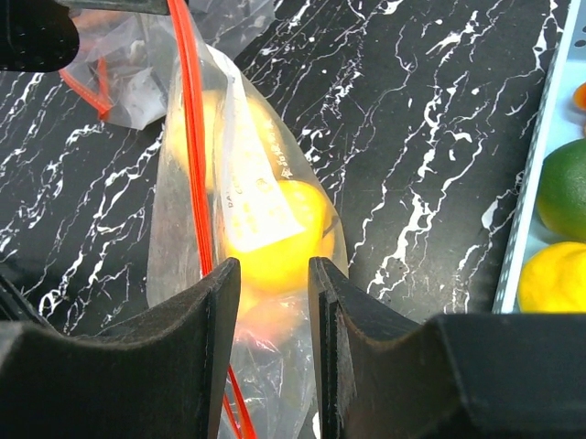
Prompt: What forward advance puts the fingertips level with the bag @ (121, 69)? Round it.
Response: ~0.33 meters

Prompt: Camera view: the bag @ (121, 69) left or right of the gripper?
Response: Left

Prompt: How far must I push the gripper forward so the fingertips line up with the bright yellow fruit @ (552, 283)? Round it.
Response: ~0.03 meters

Prompt: Operator check: the bright yellow fruit @ (552, 283) left or right of TCP?
Response: Right

